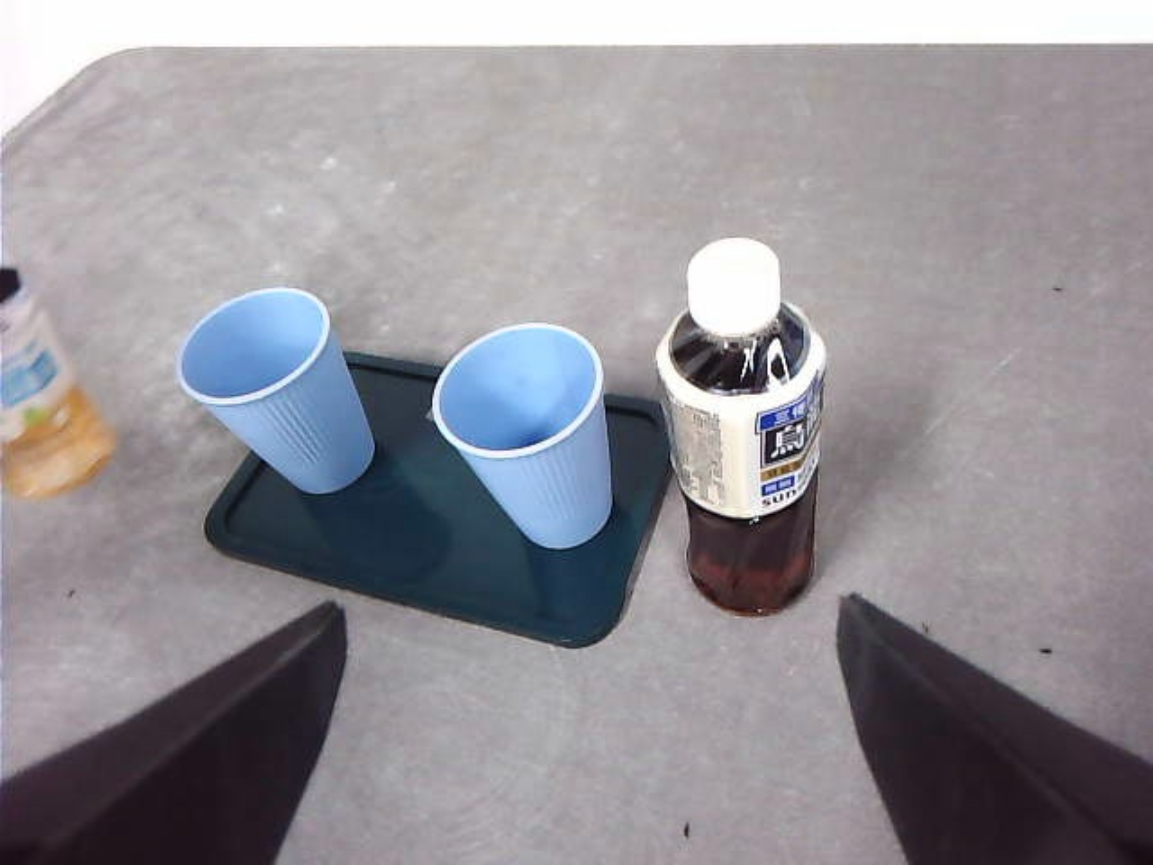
If a gripper is opened to exactly fit the cap seen at (734, 271) and then used on the cup, would the opening be too wide or too narrow? -> too narrow
Suppose the bottle seen at (743, 355) is pushed on its right side, camera view. Does it slide toward the cup? -> yes
Reading the image from left to right, which do you come to first, the cup or the bottle seen at (743, 355)? -> the cup
First claim: the cap seen at (734, 271) is not nearer the camera than the cup. Second claim: the cup is not nearer the camera than the cap seen at (734, 271). Which is accurate, the second claim or the first claim? -> the second claim
